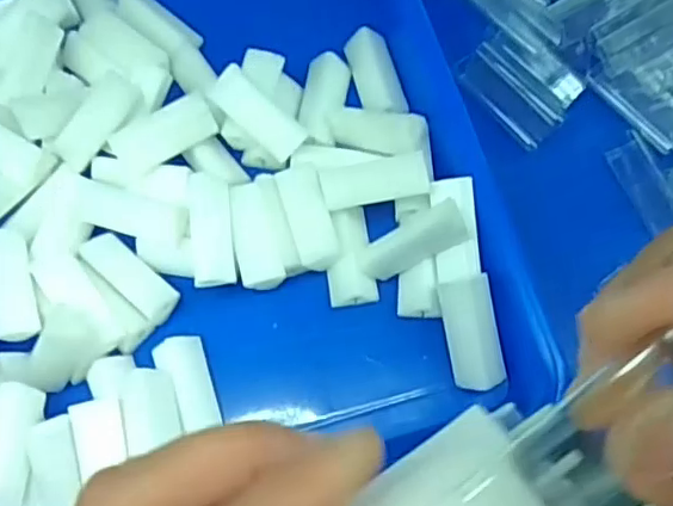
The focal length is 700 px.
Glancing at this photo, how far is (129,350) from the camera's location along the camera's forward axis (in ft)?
0.987

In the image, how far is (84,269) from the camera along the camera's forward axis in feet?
0.989

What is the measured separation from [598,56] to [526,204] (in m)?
0.079

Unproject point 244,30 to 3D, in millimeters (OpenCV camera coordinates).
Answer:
(-47, -114, 360)

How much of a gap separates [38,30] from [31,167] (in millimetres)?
65

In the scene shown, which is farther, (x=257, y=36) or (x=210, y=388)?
(x=257, y=36)

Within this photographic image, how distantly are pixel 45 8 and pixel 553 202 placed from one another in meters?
0.261

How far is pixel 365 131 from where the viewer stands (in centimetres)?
32.4

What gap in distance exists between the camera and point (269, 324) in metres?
0.306

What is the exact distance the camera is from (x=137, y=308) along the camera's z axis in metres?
0.294

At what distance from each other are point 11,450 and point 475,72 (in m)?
0.265

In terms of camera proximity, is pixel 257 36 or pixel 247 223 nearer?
pixel 247 223

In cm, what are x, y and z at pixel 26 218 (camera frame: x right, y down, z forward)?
(-13.5, -1.5, 30.7)

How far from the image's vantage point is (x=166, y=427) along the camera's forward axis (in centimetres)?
27.7

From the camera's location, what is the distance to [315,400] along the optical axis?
298mm

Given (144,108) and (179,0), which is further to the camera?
(179,0)

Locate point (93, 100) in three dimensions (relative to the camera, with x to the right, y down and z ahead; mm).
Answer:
(-110, -69, 318)

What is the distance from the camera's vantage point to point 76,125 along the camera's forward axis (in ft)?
1.049

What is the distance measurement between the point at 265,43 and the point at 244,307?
14.0cm

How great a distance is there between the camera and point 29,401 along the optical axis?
268 mm

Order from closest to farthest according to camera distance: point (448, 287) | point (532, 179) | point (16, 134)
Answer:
point (448, 287) → point (16, 134) → point (532, 179)

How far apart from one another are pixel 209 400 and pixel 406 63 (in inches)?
7.16

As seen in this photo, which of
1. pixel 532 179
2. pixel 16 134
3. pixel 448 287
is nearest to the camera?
pixel 448 287
